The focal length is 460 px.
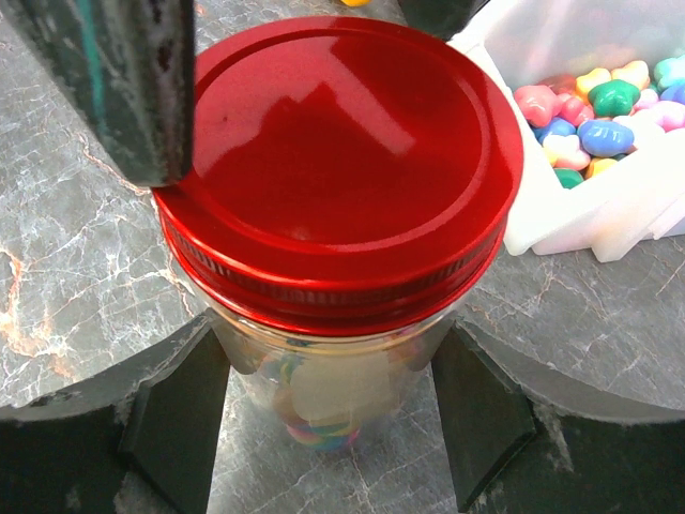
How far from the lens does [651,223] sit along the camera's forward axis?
0.179m

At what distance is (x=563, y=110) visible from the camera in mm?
245

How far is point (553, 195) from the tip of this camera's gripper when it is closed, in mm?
97

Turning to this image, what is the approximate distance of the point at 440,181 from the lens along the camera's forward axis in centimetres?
6.9

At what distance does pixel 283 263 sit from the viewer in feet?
0.201

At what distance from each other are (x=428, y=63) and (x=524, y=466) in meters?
0.071

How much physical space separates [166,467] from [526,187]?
16.3 centimetres

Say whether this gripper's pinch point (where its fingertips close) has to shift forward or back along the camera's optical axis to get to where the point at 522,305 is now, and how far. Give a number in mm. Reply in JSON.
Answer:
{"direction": "forward", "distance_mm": 53}

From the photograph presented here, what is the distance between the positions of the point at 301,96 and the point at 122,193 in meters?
0.175

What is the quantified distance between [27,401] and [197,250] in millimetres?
154

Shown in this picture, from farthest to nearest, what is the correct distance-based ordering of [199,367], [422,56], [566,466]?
[199,367] > [422,56] > [566,466]

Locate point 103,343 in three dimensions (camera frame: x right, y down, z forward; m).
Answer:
(-0.096, 0.035, 0.183)

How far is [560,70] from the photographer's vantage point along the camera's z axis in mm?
254

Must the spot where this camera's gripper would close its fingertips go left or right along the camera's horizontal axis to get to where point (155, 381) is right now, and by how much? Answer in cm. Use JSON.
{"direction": "left", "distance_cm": 3.0}

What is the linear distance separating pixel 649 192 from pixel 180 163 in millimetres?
164

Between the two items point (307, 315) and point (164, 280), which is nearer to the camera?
point (307, 315)

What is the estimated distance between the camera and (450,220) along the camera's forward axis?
6.6 centimetres

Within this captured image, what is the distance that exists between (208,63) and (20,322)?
161 mm

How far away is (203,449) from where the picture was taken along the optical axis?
0.360 ft

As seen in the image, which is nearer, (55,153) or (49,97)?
(55,153)

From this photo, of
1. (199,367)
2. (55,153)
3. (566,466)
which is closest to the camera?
(566,466)

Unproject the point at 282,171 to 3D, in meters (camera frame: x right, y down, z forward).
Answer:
(-0.009, -0.013, 0.070)

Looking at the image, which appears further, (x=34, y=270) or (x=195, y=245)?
(x=34, y=270)

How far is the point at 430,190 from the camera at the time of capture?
0.069 metres

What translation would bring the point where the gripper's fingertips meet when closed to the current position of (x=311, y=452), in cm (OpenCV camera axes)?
(-0.8, 5.3, 1.6)

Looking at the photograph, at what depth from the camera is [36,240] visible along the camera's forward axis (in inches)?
8.14

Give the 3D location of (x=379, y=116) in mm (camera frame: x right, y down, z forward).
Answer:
(6, -23, 77)
